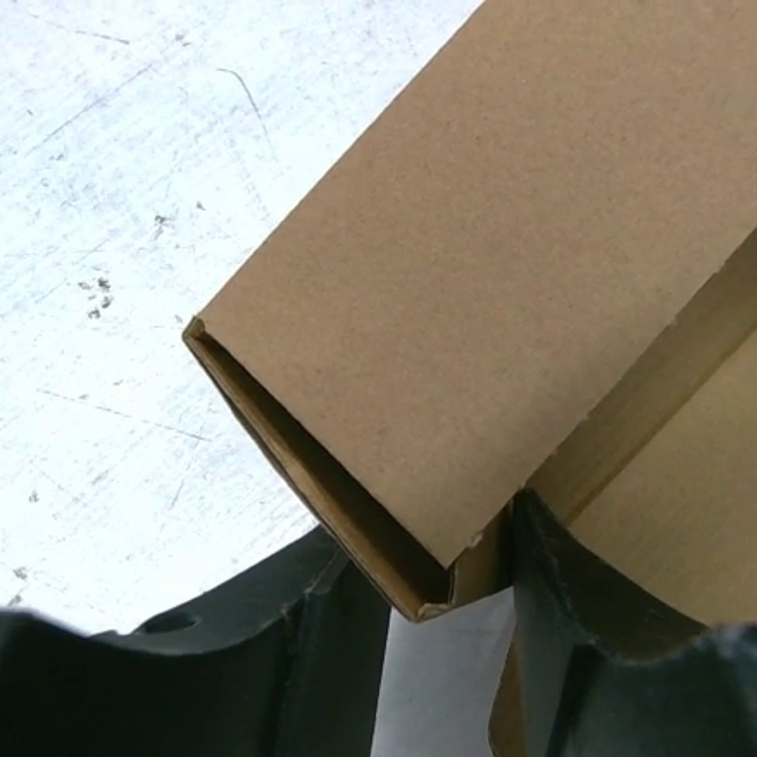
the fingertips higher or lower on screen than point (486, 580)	higher
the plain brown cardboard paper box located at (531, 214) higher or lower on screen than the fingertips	higher
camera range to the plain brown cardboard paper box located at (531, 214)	7.8 cm
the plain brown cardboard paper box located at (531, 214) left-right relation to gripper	right
